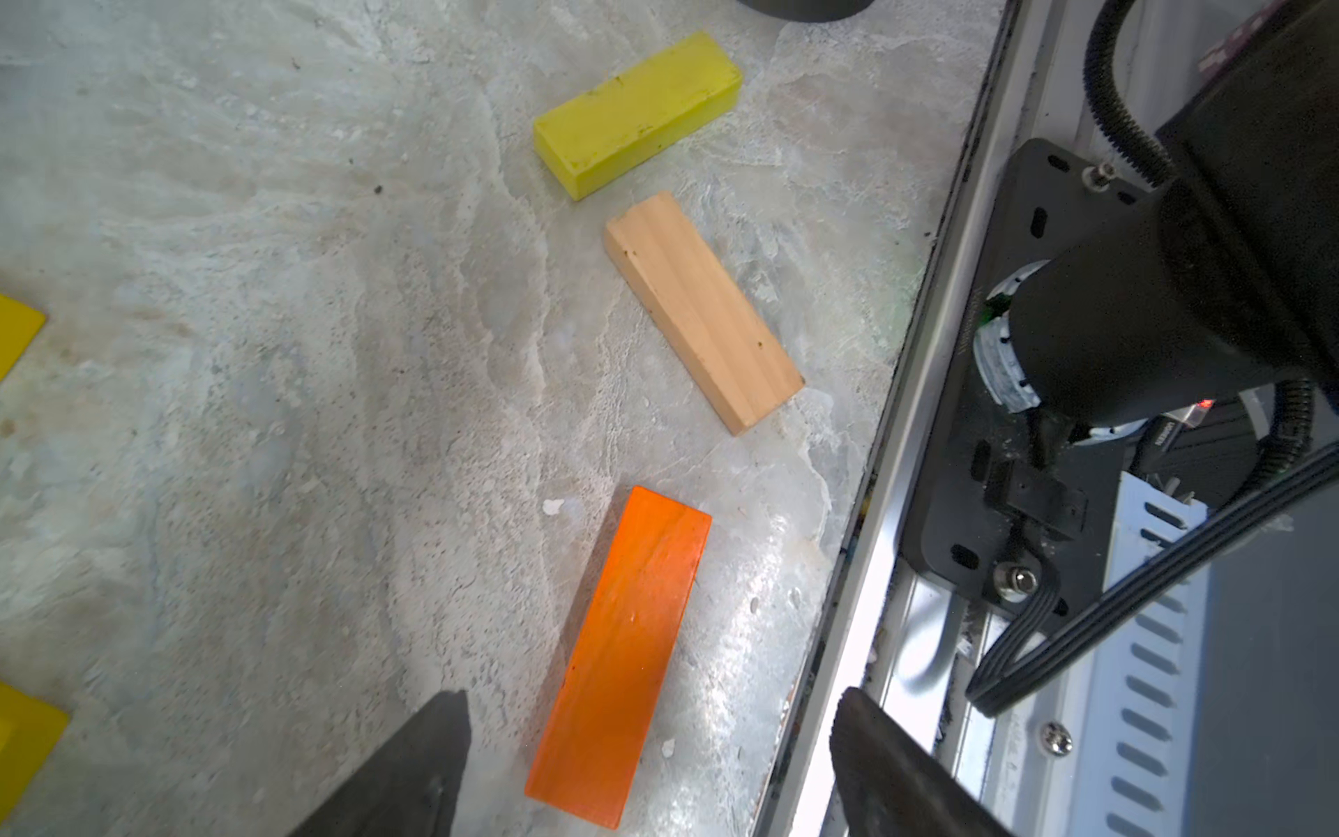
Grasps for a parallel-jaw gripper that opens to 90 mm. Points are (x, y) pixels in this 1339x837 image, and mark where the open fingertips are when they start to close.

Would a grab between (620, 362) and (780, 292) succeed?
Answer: Yes

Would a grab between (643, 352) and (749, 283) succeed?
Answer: Yes

